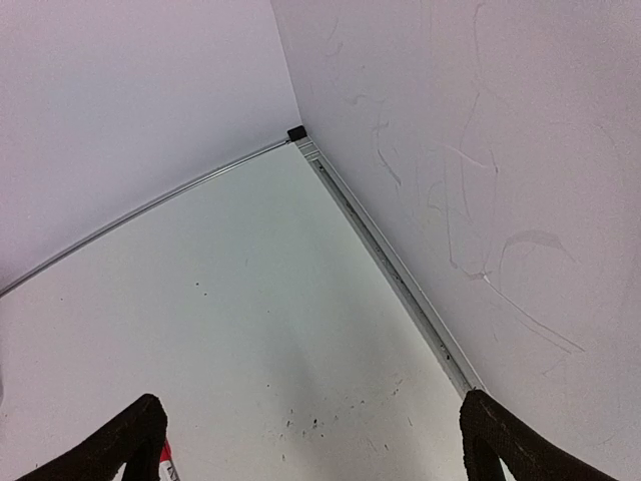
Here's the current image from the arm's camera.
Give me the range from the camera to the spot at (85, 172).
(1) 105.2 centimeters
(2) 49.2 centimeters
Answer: (2) 49.2 centimeters
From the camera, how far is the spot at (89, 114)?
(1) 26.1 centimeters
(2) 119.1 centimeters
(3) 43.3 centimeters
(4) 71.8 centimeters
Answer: (3) 43.3 centimeters
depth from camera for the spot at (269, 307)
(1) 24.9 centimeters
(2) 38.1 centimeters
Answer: (2) 38.1 centimeters
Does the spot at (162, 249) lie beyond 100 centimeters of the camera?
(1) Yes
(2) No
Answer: (2) No
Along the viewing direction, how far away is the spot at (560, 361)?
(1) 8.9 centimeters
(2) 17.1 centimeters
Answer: (2) 17.1 centimeters
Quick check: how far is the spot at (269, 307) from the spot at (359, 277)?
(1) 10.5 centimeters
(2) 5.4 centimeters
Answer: (1) 10.5 centimeters
